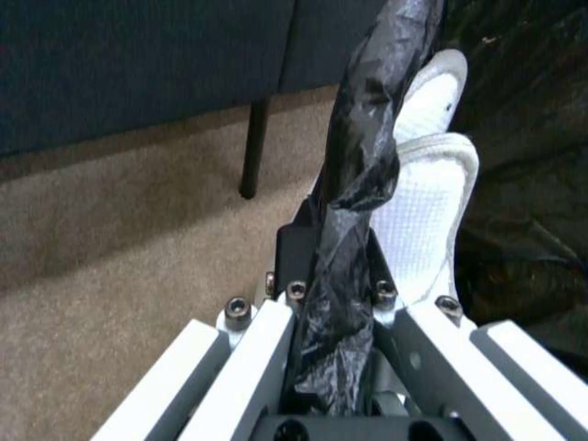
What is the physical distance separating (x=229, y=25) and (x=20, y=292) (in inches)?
13.80

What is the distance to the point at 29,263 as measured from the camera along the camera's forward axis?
1.223ft

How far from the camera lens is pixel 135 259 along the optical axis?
16.11 inches

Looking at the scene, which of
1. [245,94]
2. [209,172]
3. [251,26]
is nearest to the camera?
[251,26]

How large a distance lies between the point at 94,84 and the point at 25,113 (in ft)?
0.158

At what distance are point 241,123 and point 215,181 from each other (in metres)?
0.114

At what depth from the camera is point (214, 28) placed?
0.799 ft

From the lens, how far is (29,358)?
335 millimetres

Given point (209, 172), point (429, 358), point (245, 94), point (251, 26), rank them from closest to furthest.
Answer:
point (429, 358) → point (251, 26) → point (245, 94) → point (209, 172)

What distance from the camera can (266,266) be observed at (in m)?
0.460

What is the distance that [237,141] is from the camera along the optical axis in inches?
21.22

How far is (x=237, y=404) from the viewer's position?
6.3cm

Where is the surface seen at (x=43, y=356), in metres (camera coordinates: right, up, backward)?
(-0.282, -0.121, -0.338)

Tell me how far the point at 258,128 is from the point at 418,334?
0.343 m

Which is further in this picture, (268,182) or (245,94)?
(268,182)

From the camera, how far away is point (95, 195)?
43.0 centimetres

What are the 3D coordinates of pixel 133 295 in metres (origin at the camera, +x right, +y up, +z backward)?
(-0.208, -0.079, -0.391)

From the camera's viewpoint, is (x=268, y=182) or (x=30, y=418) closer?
(x=30, y=418)

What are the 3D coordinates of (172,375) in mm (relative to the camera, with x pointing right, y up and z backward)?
(-28, -28, -70)

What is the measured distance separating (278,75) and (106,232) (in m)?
0.293

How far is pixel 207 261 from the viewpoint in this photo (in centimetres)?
43.7

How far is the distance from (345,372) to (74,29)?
0.754ft

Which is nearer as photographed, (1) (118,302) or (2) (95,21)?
(2) (95,21)
